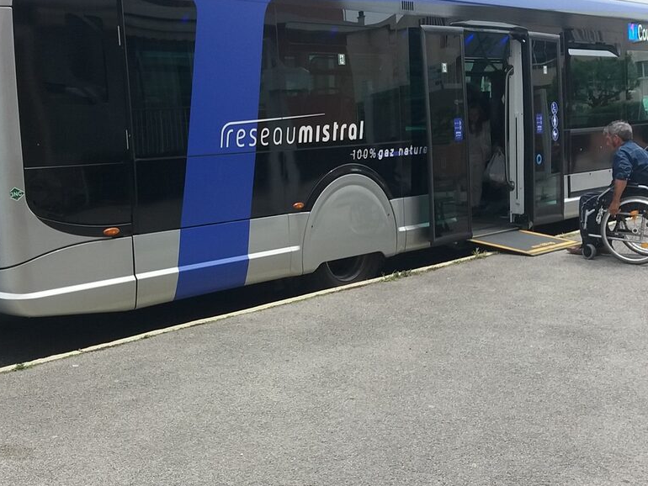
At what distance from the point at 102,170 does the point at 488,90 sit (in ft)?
19.0

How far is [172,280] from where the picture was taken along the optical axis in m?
6.96

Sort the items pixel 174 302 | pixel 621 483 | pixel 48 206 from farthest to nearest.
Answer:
pixel 174 302, pixel 48 206, pixel 621 483

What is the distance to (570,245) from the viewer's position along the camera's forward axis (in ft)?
34.4

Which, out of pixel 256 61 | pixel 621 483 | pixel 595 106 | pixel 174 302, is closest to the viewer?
pixel 621 483

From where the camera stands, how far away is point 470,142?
400 inches

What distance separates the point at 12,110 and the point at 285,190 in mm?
2605

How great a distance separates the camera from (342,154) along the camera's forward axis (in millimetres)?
8430

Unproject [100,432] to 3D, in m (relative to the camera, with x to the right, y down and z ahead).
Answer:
(-1.16, 0.98, 4.94)

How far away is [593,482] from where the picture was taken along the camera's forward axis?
4.46 metres

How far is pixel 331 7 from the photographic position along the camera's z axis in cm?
823

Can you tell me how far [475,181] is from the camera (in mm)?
10654

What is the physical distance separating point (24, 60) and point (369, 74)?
3.64 meters

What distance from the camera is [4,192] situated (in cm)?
590

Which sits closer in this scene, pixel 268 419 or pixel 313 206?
pixel 268 419

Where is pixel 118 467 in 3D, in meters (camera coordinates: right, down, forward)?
(-0.97, 1.06, 4.48)

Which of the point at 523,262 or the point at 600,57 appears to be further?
the point at 600,57

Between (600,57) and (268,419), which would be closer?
(268,419)

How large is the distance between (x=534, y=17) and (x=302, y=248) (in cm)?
481

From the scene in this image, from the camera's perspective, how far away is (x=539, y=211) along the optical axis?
37.5 feet

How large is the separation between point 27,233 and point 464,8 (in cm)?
568

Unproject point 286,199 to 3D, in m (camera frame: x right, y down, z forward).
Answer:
(-0.31, -0.36, 7.86)

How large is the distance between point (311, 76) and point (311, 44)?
27 centimetres
